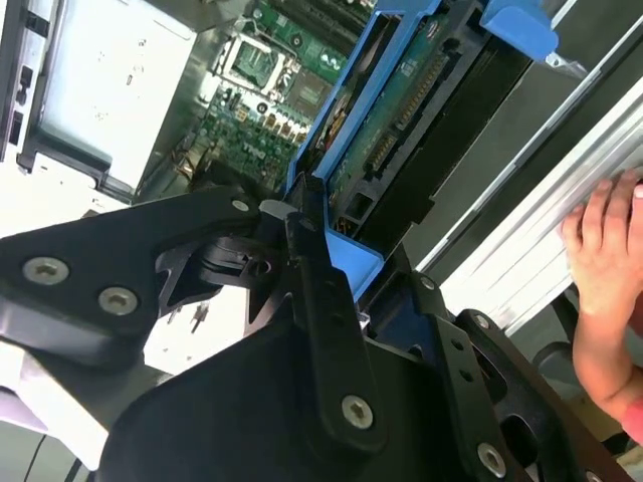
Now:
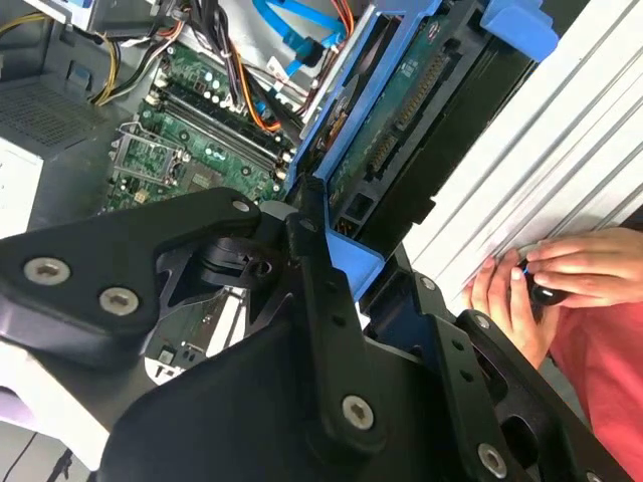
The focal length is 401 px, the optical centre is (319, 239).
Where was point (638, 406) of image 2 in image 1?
out of view
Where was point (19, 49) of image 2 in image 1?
out of view
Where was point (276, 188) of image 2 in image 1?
hidden
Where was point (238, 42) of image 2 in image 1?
out of view
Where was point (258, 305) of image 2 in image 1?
on the gripper
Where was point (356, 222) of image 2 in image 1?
moved
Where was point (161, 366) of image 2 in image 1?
hidden
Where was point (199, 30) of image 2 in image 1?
out of view
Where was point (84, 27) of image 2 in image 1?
out of view
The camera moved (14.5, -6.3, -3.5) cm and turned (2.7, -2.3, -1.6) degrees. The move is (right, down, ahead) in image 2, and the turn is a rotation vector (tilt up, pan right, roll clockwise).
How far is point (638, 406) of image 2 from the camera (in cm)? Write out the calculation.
Same point in image 1: out of view, so can't triangulate
Depth: about 55.2 cm
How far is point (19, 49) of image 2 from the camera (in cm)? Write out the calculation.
Same point in image 1: out of view, so can't triangulate
Depth: about 36.9 cm
